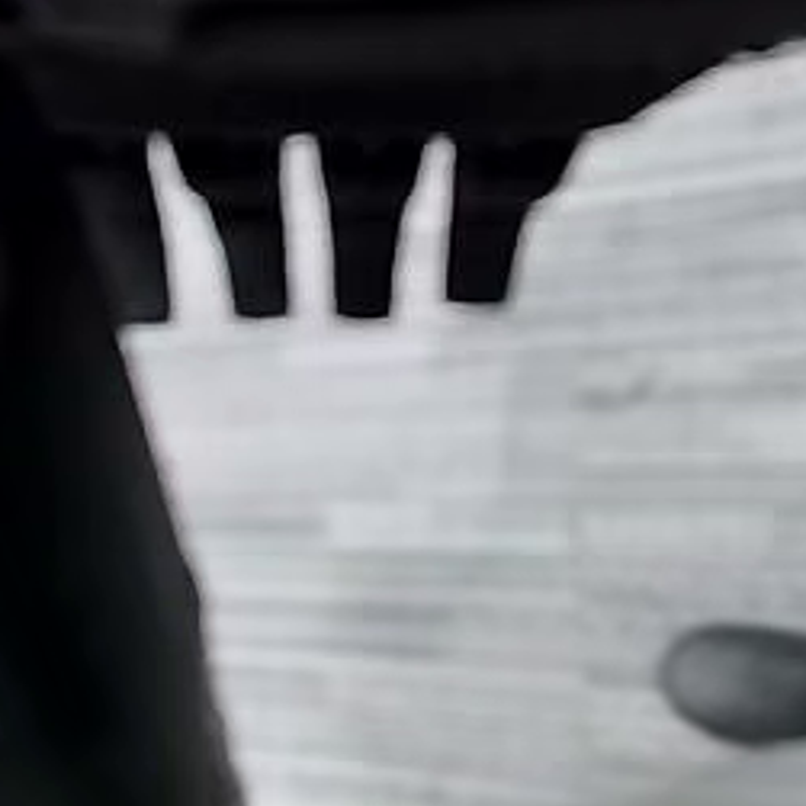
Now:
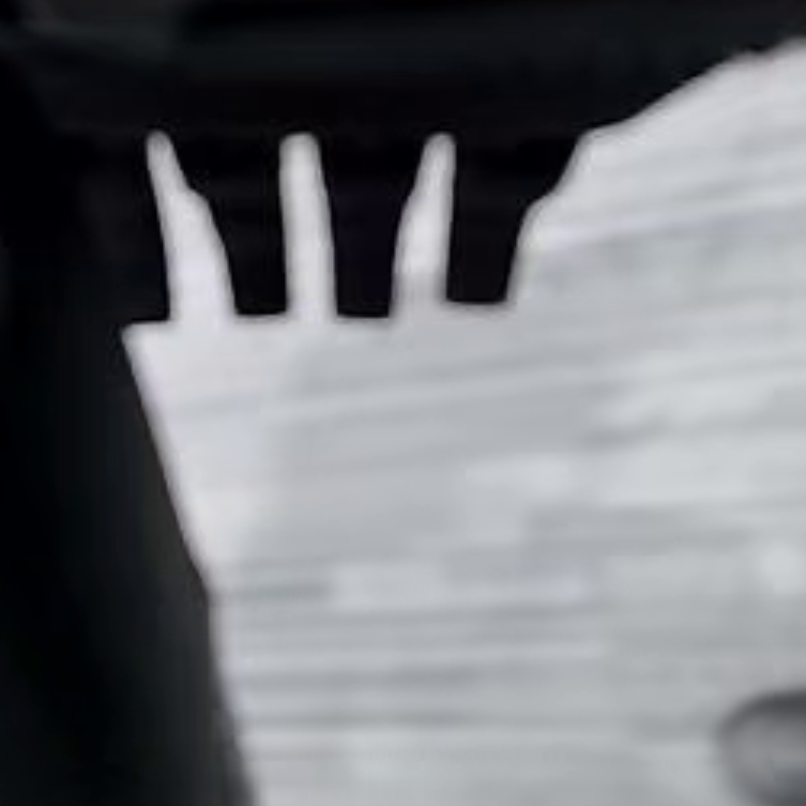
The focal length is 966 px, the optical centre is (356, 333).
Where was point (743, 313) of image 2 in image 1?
[732, 282]
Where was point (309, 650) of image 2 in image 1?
[303, 577]
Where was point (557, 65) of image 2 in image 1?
on the gripper
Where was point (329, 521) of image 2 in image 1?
[328, 460]
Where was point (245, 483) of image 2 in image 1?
[256, 419]
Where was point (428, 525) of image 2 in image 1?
[418, 469]
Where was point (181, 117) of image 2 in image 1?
on the gripper
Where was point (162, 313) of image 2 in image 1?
on the gripper
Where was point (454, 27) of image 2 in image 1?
on the gripper
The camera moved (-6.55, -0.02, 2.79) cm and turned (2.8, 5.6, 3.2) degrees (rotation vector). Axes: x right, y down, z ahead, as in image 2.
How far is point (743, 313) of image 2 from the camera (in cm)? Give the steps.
In image 1: (732, 282)
Lens distortion: small
Without the rotation = (732, 282) rotated by (-2.8, -5.6, -3.2) degrees = (624, 313)
Disparity in x = 624 - 743 = -119 px
Pixels from centre = 624 - 356 = 268 px
Depth = (focal length * move right - pixels from centre * move ahead) / disparity = (966 * (-6.55) - 268 * 2.79) / (-119) = (-6327.3 - 747.72) / (-119) = -7075.02 / (-119) = 59.5 cm
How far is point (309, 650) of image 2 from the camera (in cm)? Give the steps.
In image 1: (303, 577)
Lens distortion: small
Without the rotation = (303, 577) rotated by (-2.8, -5.6, -3.2) degrees = (222, 636)
Disparity in x = 222 - 309 = -87 px
Pixels from centre = 222 - 356 = -134 px
Depth = (focal length * move right - pixels from centre * move ahead) / disparity = (966 * (-6.55) - (-134) * 2.79) / (-87) = (-6327.3 - (-373.86)) / (-87) = -5953.44 / (-87) = 68.4 cm
